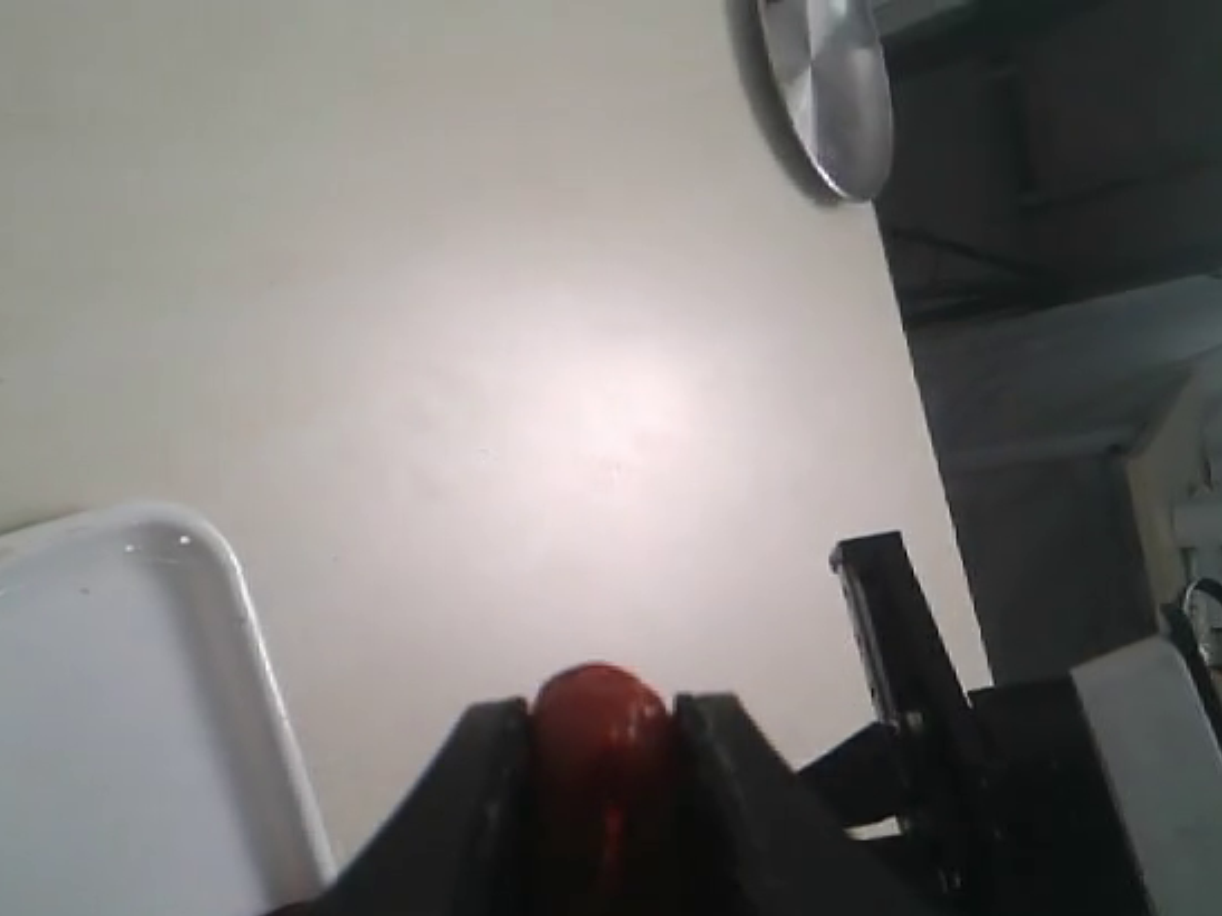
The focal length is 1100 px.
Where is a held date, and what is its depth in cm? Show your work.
Pixel: (604, 834)
Endpoints: (533, 837), (678, 831)
Apparent size = √((678 − 533)² + (837 − 831)²) = 145 px
Physical size ≈ 1.4 cm
Distance = focal length × physical size ÷ apparent size = 1100 × 1.4 ÷ 145 = 10.6 cm
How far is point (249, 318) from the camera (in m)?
0.368
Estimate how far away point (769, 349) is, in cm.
67.2
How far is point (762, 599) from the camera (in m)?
0.614
